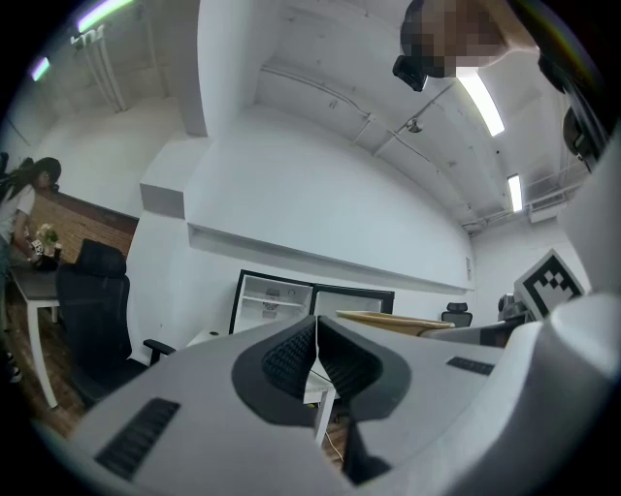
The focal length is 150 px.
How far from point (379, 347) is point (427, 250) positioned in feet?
7.959

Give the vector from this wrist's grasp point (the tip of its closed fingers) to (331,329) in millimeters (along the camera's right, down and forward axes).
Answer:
(4, 1, -22)

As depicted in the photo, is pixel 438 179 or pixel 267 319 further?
pixel 438 179

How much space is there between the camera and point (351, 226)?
134.3 cm

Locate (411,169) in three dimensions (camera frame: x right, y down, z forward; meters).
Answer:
(1.530, -1.198, 1.845)

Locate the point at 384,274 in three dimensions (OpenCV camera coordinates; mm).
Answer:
(823, 321, 1554)

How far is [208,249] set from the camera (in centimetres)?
98.4

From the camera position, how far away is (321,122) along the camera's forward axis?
4.846 ft

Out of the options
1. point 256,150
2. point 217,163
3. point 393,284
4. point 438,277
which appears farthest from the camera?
point 438,277

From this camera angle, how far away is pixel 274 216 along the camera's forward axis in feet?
3.526

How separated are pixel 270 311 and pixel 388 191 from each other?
189.9 centimetres

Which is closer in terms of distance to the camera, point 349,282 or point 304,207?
point 304,207

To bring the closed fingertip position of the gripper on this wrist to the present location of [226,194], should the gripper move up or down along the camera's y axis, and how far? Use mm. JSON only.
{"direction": "up", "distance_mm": 445}

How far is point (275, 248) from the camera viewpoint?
117.4 cm

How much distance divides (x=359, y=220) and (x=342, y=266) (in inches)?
19.39

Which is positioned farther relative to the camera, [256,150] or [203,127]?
[256,150]

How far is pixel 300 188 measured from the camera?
121.6 centimetres

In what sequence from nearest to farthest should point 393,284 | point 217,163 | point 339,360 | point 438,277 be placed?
point 339,360, point 217,163, point 393,284, point 438,277

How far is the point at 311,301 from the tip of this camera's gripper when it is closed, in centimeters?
67.9

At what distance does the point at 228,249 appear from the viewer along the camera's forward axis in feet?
3.437

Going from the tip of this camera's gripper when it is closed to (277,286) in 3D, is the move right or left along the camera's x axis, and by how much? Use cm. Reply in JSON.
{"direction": "left", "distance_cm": 23.8}

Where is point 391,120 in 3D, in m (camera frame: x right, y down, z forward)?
(0.891, -1.426, 1.224)

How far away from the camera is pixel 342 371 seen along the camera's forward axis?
0.243 feet

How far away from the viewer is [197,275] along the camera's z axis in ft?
3.001

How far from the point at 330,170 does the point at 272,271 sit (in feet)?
3.722

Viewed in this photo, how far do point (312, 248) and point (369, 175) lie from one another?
1.229m

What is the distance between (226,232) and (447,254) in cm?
332.5
